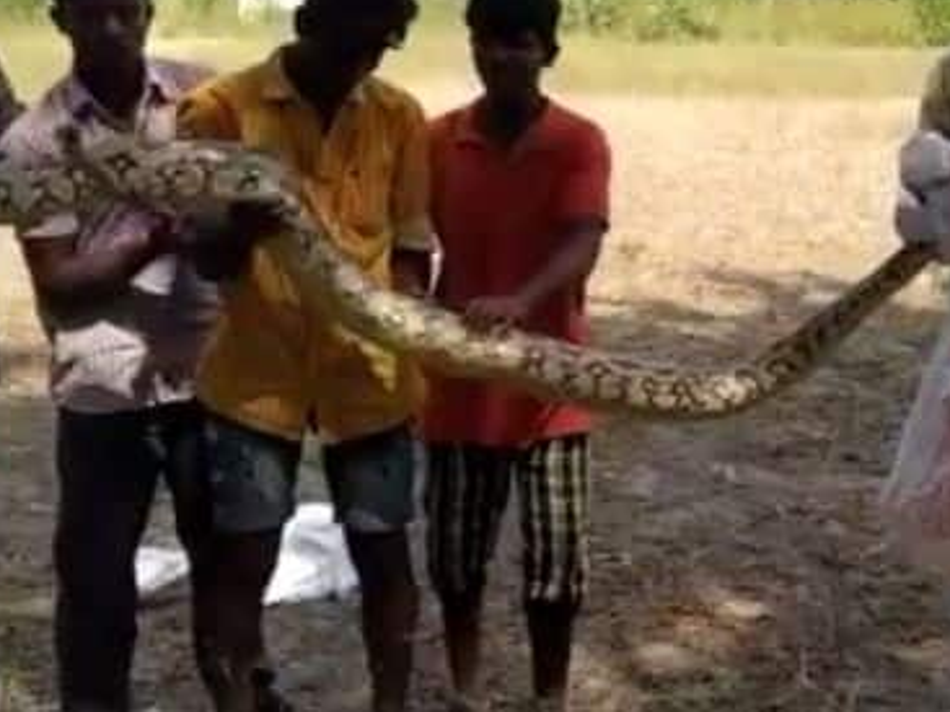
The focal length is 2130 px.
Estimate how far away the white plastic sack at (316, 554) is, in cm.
643.4
